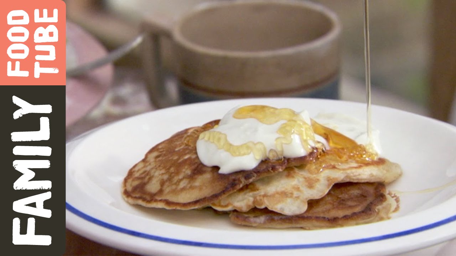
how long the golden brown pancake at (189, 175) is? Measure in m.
0.108
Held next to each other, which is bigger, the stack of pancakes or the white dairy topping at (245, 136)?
stack of pancakes
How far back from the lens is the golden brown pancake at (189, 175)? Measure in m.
0.514
